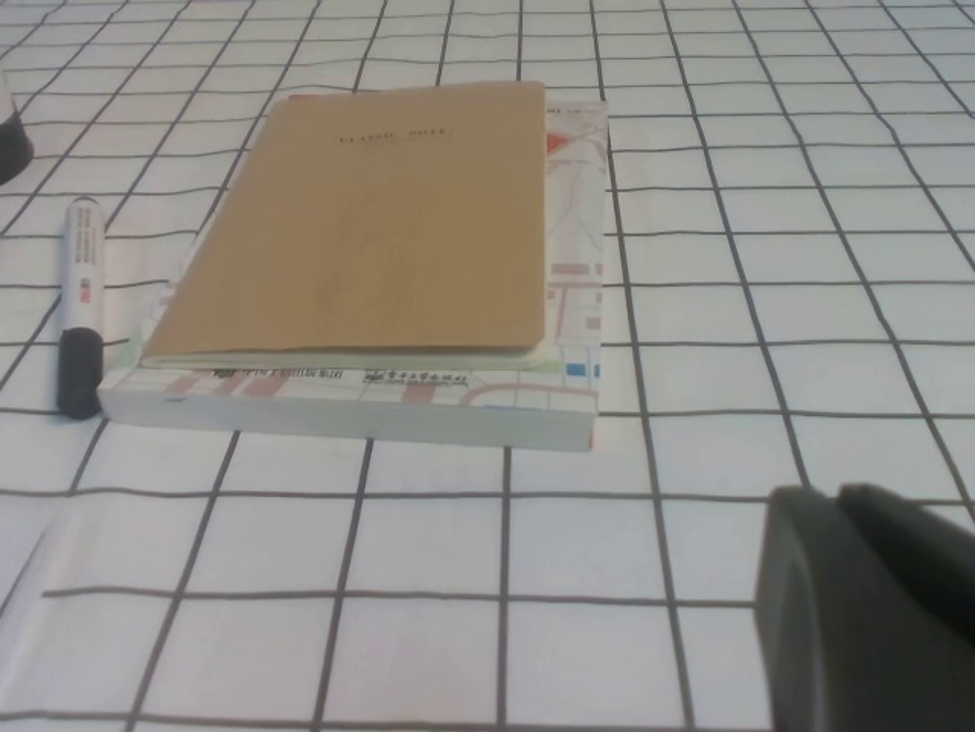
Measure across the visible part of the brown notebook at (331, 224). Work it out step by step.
Actual size ~ 13.9 cm
Opposite edges: (214, 224), (543, 224)
Size in pixels = 543 - 214 = 329 px
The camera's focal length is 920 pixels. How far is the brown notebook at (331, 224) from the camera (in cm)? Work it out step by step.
Distance from the camera = focal length * actual size / size in pixels = 920 * 13.9 / 329 = 38.9 cm
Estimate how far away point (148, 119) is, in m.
0.523
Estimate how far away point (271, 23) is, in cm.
62.8
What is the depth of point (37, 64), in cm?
59.3
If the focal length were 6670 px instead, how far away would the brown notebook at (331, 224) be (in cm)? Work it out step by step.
Distance from the camera = focal length * actual size / size in pixels = 6670 * 13.9 / 329 = 281.8 cm
